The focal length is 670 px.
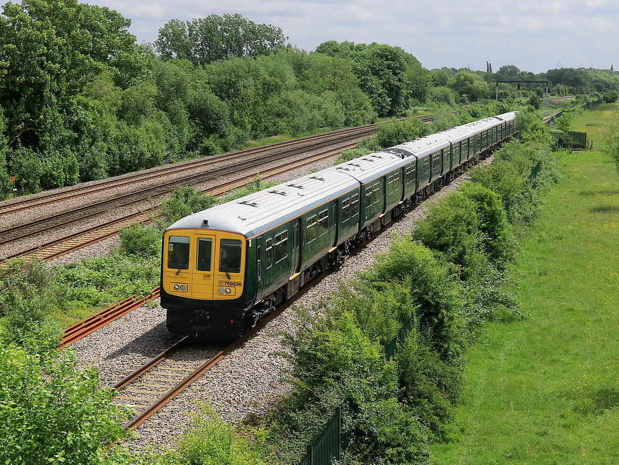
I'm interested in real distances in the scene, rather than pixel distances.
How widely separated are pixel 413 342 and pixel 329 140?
164ft

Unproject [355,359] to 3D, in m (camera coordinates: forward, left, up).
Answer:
(12.13, -0.84, -2.31)

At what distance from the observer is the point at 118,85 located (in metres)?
56.1

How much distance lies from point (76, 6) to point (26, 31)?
8.08 meters

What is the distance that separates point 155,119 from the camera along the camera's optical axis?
54.4 metres

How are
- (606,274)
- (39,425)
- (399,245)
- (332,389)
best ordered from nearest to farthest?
(39,425) → (332,389) → (399,245) → (606,274)

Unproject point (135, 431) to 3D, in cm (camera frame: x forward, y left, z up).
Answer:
(1151, 300, -341)

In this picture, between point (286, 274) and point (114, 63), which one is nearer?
point (286, 274)

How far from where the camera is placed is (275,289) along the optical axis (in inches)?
695

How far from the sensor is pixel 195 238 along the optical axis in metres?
16.0

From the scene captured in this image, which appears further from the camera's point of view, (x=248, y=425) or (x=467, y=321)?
(x=467, y=321)

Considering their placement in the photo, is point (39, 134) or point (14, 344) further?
point (39, 134)

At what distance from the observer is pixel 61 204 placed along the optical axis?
1316 inches

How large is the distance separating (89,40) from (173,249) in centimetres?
3361

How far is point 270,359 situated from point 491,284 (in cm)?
1207

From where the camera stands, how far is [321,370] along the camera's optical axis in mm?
11870

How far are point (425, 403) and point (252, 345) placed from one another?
4.25 metres

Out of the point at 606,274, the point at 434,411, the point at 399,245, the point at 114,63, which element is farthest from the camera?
the point at 114,63

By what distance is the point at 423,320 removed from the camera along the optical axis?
56.8 ft

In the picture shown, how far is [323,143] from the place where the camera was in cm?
5930

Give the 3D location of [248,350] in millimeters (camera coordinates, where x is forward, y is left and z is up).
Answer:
(15565, 1428, -2762)

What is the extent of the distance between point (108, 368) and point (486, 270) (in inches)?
596

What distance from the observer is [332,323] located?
510 inches
